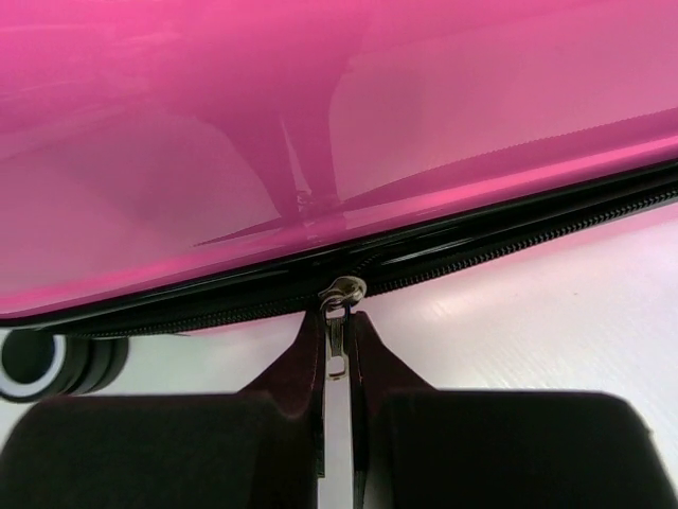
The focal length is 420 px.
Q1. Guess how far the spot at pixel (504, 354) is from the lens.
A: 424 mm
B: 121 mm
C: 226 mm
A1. C

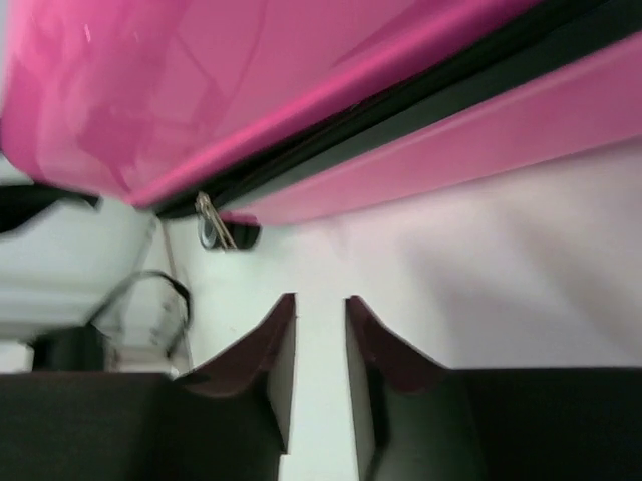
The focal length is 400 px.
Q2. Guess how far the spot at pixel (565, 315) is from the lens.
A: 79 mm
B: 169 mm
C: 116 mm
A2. B

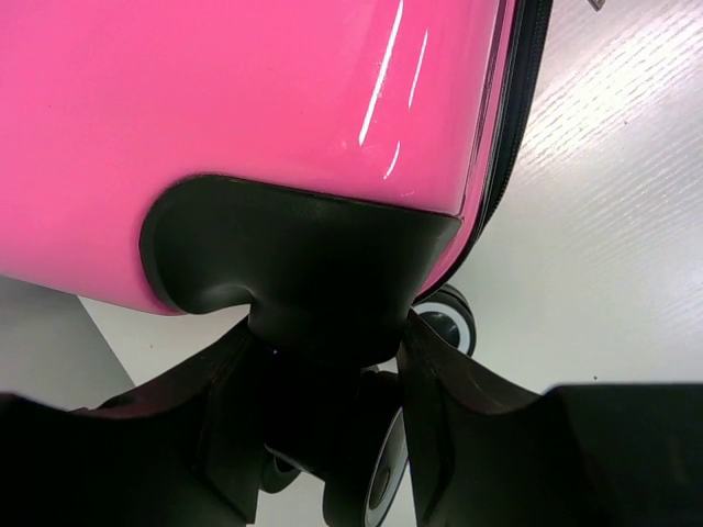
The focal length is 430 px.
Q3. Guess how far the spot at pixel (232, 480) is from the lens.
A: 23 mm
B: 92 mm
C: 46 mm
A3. B

